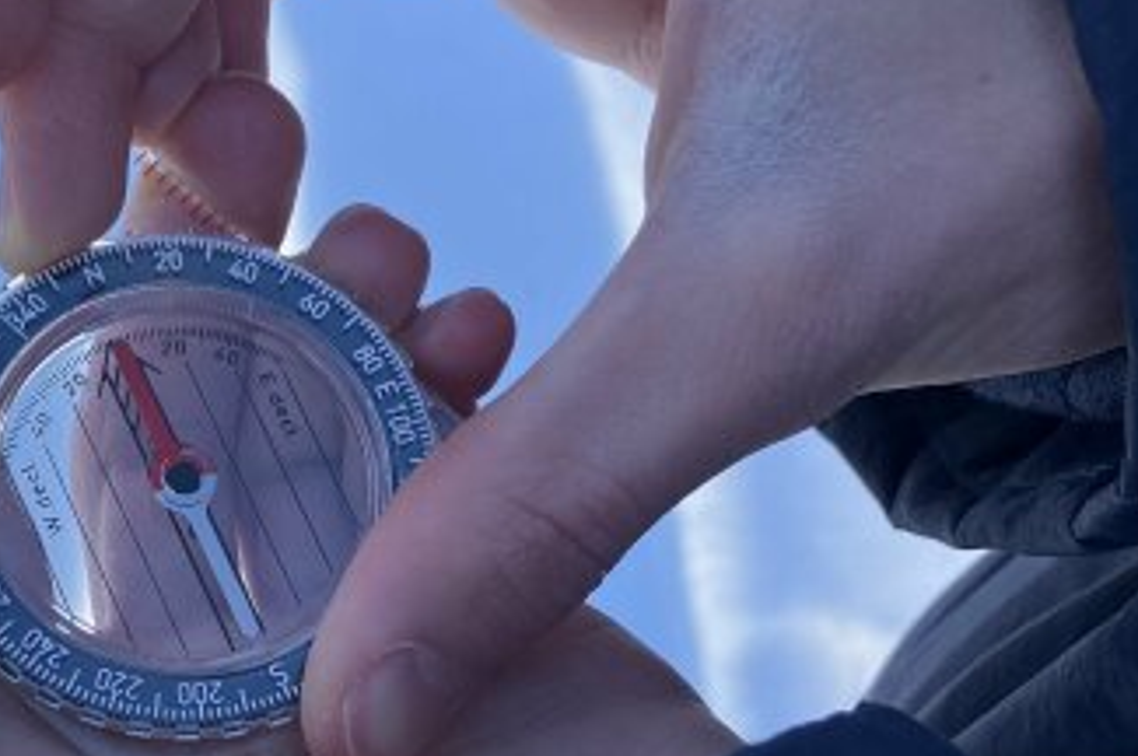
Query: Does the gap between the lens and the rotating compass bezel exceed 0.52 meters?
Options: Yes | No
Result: No
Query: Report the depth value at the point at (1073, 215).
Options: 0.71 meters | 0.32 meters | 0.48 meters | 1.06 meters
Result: 0.32 meters
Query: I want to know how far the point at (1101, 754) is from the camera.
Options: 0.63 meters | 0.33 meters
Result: 0.33 meters
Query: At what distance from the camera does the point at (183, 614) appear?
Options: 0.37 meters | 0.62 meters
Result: 0.37 meters
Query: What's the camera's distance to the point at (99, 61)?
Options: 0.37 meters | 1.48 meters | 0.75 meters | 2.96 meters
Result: 0.37 meters
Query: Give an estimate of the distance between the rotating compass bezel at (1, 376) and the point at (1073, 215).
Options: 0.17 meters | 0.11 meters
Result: 0.11 meters
